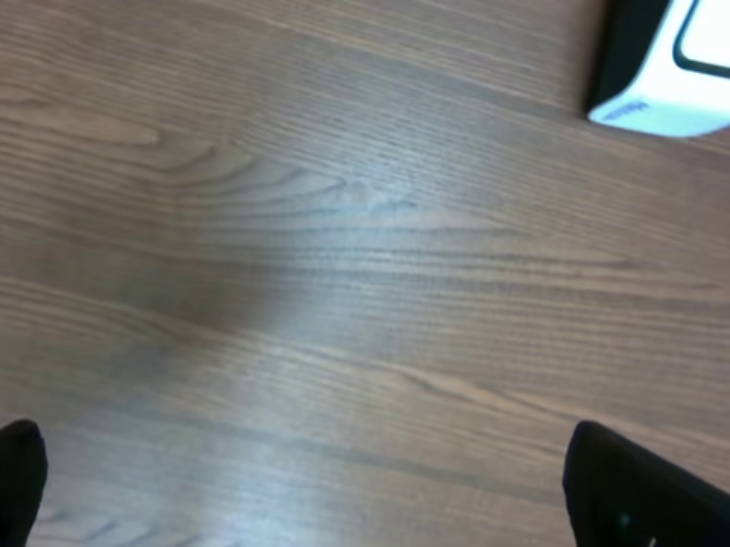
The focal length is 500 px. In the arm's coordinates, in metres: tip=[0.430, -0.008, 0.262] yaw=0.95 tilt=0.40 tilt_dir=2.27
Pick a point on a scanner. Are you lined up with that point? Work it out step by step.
Scanner: at (706, 61)
Spot straight below the gripper: (257, 297)
Offset right in the image ≈ 0.274 m
Offset up in the image ≈ 0.154 m
Image right, in the arm's axes = (cos(yaw), sin(yaw)) = (cos(0.95), sin(0.95)) = (0.582, 0.813)
Image up, in the arm's axes = (-sin(yaw), cos(yaw)) = (-0.813, 0.582)
Move = offset right × image right + offset up × image up = 0.274 × (0.582, 0.813) + 0.154 × (-0.813, 0.582) = (0.034, 0.312) m
Goal = tip + move = (0.430, -0.008) + (0.034, 0.312) = (0.464, 0.304) m
Length of the move = √(0.034² + 0.312²) = 0.314 m
Lined up (within 0.02 m)? 0.314 ≥ 0.02, so no
